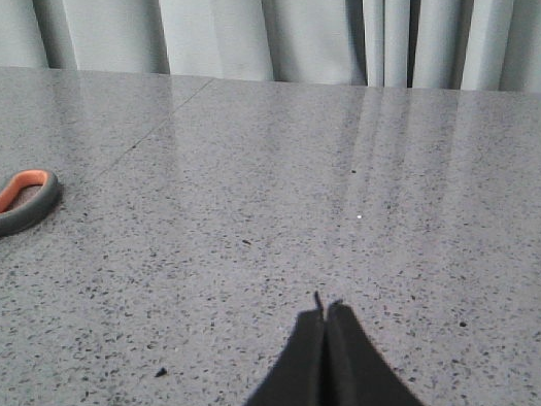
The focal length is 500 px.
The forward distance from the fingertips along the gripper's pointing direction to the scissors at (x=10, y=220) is 17.4 cm.
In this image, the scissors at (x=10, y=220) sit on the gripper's left.
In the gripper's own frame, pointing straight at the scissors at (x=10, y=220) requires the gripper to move down.
